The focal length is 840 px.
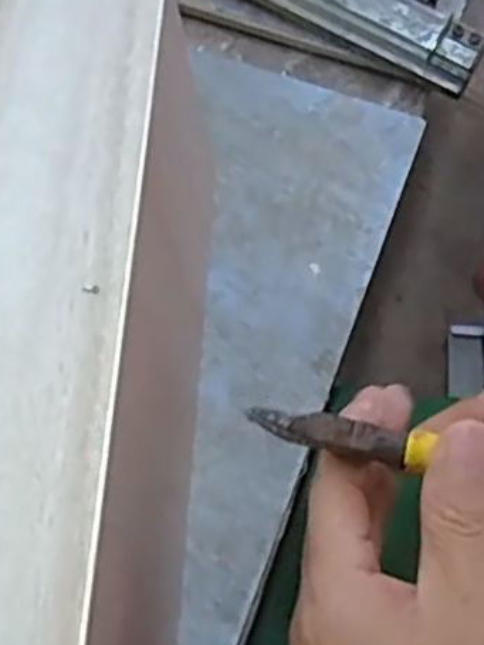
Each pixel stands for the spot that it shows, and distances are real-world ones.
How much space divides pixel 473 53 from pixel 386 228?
0.111 meters

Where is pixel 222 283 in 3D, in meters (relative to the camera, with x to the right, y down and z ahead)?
(-0.010, -0.021, 0.447)

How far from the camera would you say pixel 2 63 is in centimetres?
30.2

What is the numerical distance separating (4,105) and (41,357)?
93mm

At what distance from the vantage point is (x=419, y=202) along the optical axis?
1155 mm

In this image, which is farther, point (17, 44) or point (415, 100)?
point (415, 100)

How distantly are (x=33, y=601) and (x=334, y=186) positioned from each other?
0.283m

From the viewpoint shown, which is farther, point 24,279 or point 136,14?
point 136,14

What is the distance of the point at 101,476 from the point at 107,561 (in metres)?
0.023

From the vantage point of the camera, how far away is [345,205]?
45.5 cm

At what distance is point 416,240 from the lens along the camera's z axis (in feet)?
3.745

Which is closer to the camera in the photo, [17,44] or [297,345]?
[17,44]

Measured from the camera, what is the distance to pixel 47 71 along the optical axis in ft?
0.987

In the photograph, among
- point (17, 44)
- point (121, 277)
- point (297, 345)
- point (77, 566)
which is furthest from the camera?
point (297, 345)

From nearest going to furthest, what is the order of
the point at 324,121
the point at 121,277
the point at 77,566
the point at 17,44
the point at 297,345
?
the point at 77,566, the point at 121,277, the point at 17,44, the point at 297,345, the point at 324,121

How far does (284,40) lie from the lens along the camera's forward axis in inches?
19.50

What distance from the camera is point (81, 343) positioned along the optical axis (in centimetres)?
26.5

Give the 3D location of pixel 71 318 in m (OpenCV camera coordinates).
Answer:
(-0.051, -0.002, 0.268)

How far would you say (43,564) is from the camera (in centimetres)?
24.5

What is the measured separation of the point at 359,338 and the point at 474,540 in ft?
2.668

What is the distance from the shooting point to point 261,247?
0.452 m

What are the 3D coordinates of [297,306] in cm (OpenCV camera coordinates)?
(2.9, -0.9, 43.8)

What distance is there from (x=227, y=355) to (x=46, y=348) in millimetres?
176
